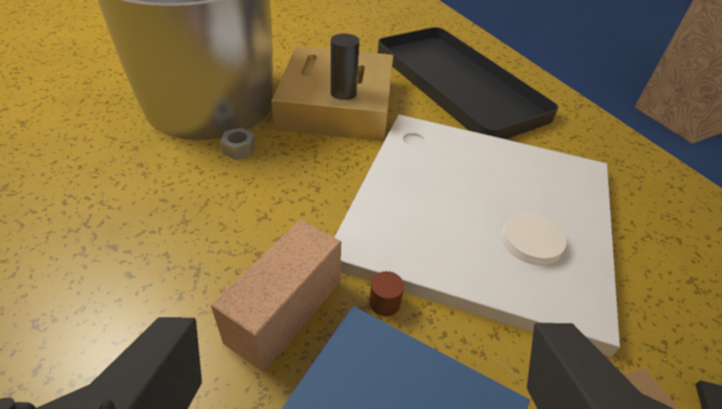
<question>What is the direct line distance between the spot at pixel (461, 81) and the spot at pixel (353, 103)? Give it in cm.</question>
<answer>16.1</answer>
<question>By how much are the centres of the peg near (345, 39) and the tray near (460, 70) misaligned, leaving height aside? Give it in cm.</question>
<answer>15.2</answer>
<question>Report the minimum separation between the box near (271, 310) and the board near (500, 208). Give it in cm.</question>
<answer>0.5</answer>
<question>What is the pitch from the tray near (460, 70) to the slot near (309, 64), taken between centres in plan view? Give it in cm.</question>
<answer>16.5</answer>
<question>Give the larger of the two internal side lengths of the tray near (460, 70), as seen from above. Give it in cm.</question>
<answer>20.4</answer>
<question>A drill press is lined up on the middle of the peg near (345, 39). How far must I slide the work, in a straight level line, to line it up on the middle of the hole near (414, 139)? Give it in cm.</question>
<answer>7.6</answer>
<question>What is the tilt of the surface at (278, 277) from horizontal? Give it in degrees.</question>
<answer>0</answer>
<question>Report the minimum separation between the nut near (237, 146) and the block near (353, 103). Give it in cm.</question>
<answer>2.8</answer>
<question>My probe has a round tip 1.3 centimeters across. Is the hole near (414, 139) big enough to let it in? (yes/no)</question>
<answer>Yes.</answer>
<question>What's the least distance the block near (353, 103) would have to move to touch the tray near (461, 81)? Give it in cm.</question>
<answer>2.1</answer>
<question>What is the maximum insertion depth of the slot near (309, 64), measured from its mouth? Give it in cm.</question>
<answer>0.6</answer>
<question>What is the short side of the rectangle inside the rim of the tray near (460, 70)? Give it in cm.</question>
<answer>9.2</answer>
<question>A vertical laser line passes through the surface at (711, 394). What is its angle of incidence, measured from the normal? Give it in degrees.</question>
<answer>0</answer>
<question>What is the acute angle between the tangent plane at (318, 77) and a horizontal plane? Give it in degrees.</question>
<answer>0</answer>
